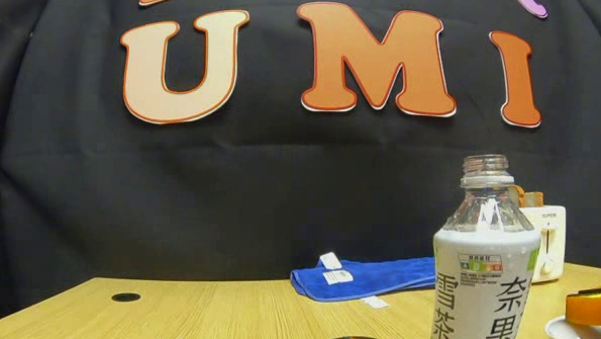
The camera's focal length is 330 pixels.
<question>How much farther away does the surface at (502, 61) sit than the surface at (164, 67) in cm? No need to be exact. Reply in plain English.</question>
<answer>In this image, the surface at (502, 61) is behind the surface at (164, 67) by roughly 10 centimetres.</answer>
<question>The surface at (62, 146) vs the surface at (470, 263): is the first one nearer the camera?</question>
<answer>No.</answer>
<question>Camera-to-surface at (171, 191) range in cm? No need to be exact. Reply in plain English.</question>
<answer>The z-distance from the camera to the surface at (171, 191) is 64 centimetres.</answer>
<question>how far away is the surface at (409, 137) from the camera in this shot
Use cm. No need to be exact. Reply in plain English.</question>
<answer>Relative to the camera, the surface at (409, 137) sits at a depth of 70 centimetres.</answer>
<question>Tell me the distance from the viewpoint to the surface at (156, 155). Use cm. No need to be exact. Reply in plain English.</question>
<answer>From where the picture was taken, the surface at (156, 155) is about 64 centimetres away.</answer>
